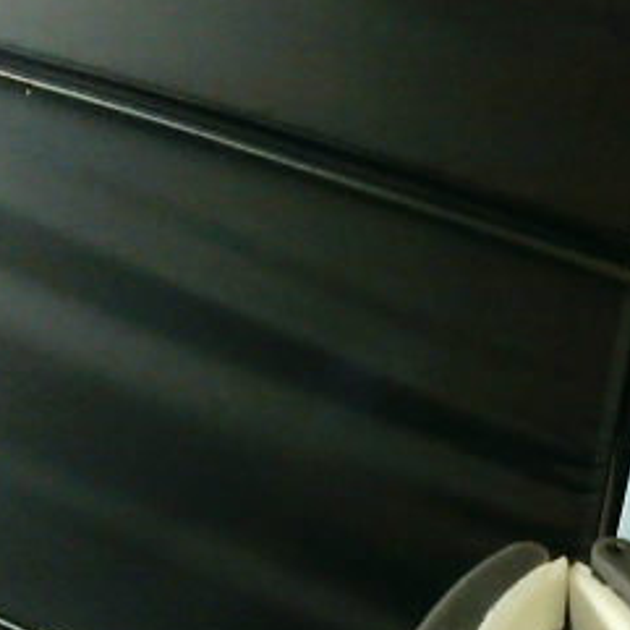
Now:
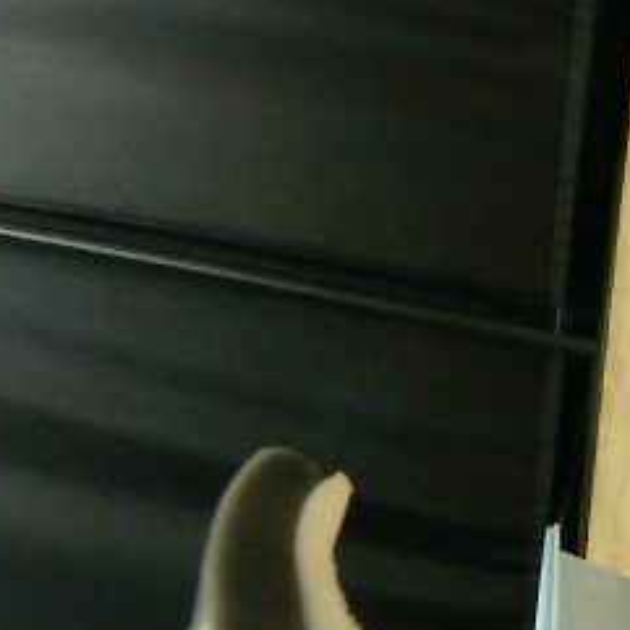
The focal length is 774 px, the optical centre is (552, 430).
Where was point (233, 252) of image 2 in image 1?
[351, 174]
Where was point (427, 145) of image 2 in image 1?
[536, 85]
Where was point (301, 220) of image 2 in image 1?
[415, 149]
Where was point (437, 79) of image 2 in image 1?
[552, 24]
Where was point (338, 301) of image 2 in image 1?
[441, 227]
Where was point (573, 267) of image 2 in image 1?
out of view
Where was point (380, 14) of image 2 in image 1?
out of view
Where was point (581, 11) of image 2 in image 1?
out of view
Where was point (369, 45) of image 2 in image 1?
out of view
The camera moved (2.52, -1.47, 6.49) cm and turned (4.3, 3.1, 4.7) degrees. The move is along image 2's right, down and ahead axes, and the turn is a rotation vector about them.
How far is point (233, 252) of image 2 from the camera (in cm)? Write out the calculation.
Match in image 1: (351, 174)
Lens distortion: small
With the camera's turn undone = (351, 174) rotated by (-4.3, -3.1, -4.7) degrees = (292, 252)
Disparity in x = 292 − 233 = 59 px
Pixels from centre = 292 − 552 = -260 px
Depth = (focal length × move right − pixels from centre × move ahead) ÷ disparity = (774 × 2.52 − (-260) × 6.49) ÷ 59 = (1950.48 − (-1687.4)) ÷ 59 = 3637.88 ÷ 59 = 61.7 cm
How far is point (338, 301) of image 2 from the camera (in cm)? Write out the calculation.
Match in image 1: (441, 227)
Lens distortion: small
With the camera's turn undone = (441, 227) rotated by (-4.3, -3.1, -4.7) degrees = (386, 298)
Disparity in x = 386 − 338 = 48 px
Pixels from centre = 386 − 552 = -166 px
Depth = (focal length × move right − pixels from centre × move ahead) ÷ disparity = (774 × 2.52 − (-166) × 6.49) ÷ 48 = (1950.48 − (-1077.34)) ÷ 48 = 3027.82 ÷ 48 = 63.1 cm
